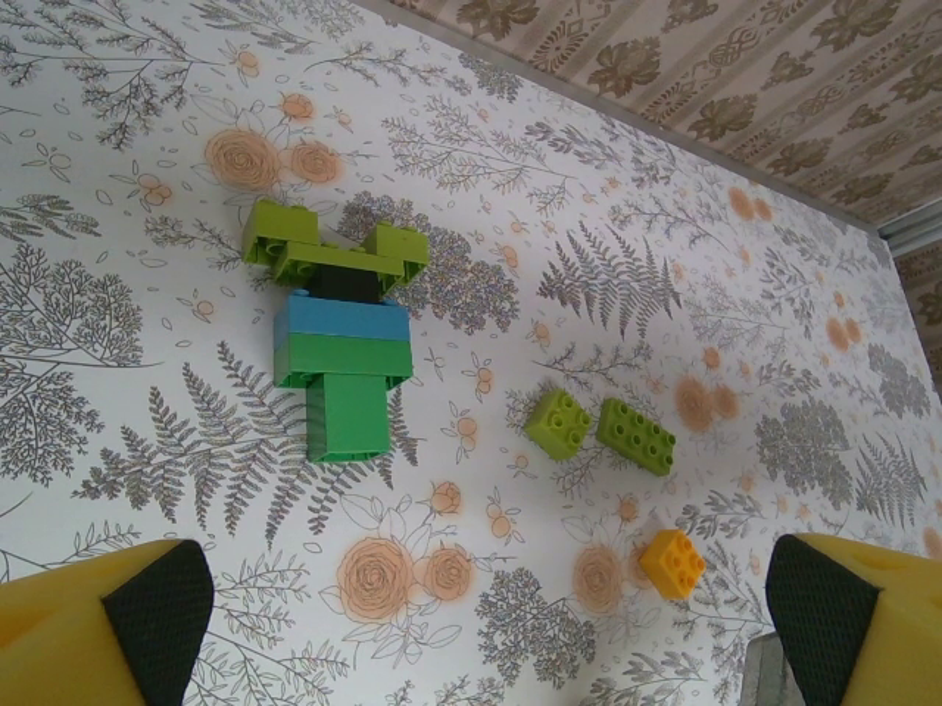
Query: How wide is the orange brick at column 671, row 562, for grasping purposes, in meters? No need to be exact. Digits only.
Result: 0.04
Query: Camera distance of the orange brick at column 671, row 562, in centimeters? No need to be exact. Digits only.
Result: 36
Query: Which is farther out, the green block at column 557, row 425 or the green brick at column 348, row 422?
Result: green block
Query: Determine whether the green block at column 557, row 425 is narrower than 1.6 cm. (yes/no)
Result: no
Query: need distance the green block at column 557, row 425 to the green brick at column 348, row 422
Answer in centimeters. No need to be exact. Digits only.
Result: 14
